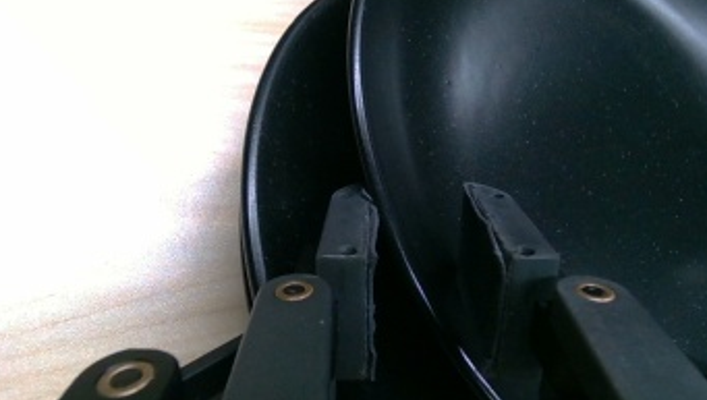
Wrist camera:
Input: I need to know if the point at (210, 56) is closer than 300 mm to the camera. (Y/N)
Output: Y.
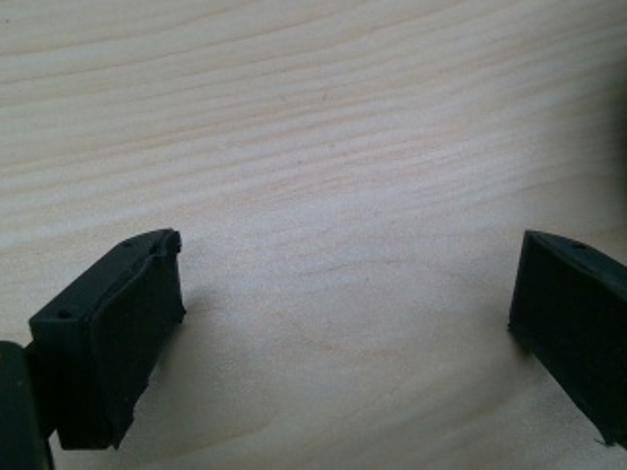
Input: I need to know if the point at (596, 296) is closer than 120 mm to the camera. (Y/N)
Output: Y.
